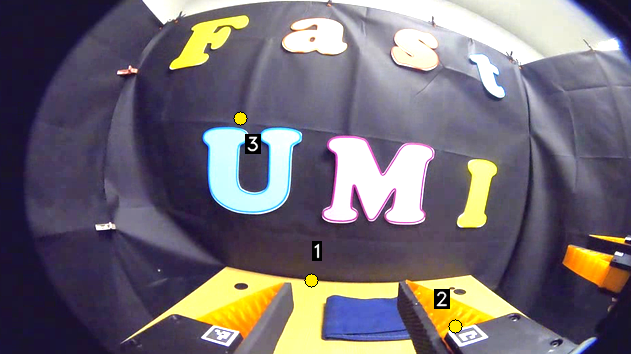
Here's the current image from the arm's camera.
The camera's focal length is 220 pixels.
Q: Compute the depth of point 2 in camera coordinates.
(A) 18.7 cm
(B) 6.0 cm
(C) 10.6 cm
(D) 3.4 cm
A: (B)
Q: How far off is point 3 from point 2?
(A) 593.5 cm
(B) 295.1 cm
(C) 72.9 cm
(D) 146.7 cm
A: (C)
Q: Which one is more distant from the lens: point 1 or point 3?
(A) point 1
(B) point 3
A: (A)
